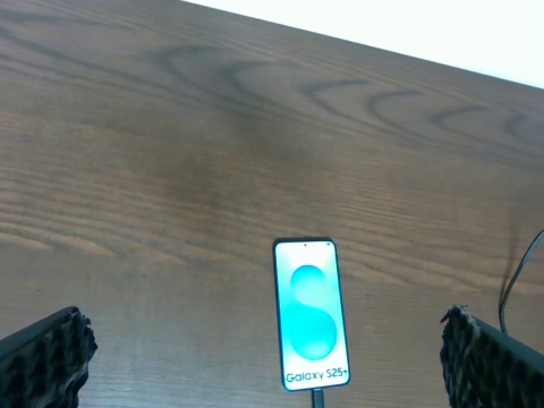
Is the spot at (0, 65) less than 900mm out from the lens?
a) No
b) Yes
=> b)
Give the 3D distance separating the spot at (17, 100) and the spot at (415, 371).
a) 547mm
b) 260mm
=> a)
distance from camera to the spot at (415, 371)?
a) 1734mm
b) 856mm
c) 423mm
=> c)
